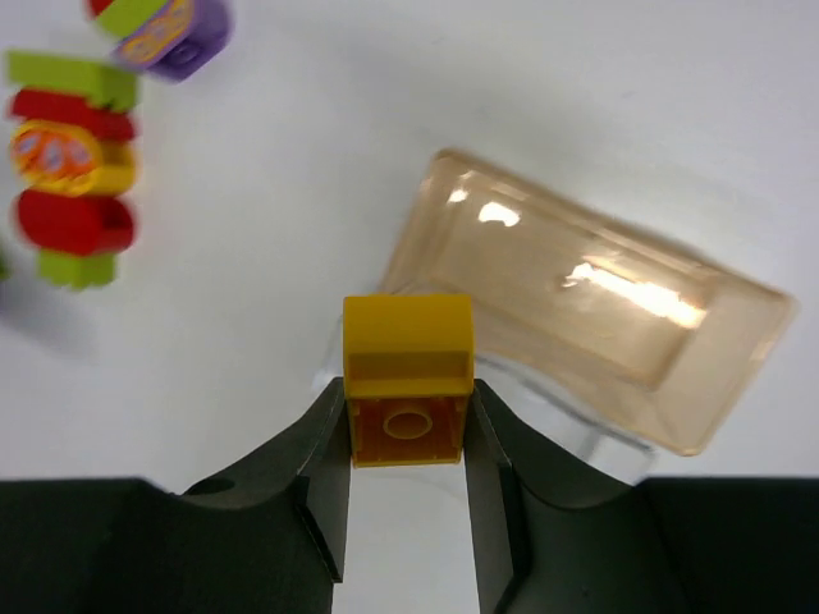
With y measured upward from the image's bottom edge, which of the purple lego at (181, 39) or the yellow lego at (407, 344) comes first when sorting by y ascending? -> The yellow lego
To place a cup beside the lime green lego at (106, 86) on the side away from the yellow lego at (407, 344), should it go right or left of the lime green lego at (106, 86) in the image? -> Left
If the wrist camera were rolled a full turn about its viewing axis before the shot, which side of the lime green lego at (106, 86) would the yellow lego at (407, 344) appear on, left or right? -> Right
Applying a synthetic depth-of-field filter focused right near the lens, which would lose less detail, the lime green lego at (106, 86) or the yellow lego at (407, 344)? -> The yellow lego
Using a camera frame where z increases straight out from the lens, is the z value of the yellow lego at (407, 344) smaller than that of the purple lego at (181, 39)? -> Yes
